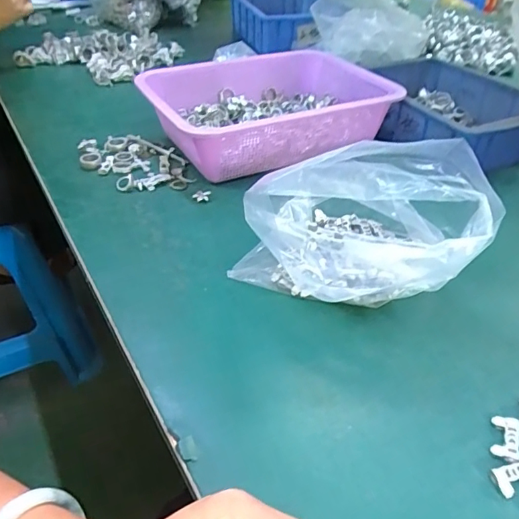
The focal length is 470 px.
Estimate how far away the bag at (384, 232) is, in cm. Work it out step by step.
Endpoints: (244, 218), (506, 209)
Real span ~ 22.2 cm
Span in pixels = sqrt((506 - 244)**2 + (218 - 209)**2) = 262 px
Distance from the camera = focal length * real span / span in pixels = 470 * 22.2 / 262 = 39.8 cm
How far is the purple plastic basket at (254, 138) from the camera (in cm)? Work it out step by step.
Endpoints: (163, 129), (406, 94)
Real span ~ 33.0 cm
Span in pixels = sqrt((406 - 163)**2 + (129 - 94)**2) = 246 px
Distance from the camera = focal length * real span / span in pixels = 470 * 33.0 / 246 = 63.0 cm
